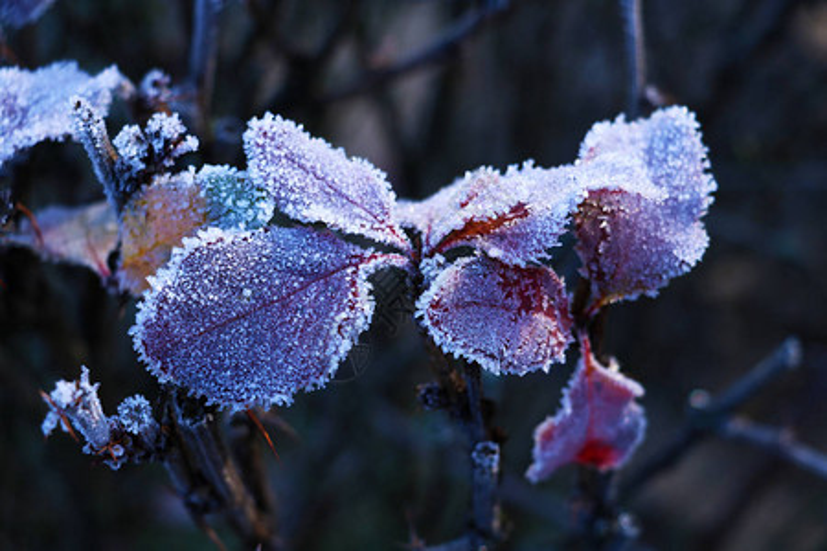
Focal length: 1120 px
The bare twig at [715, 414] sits 133 millimetres from the camera.
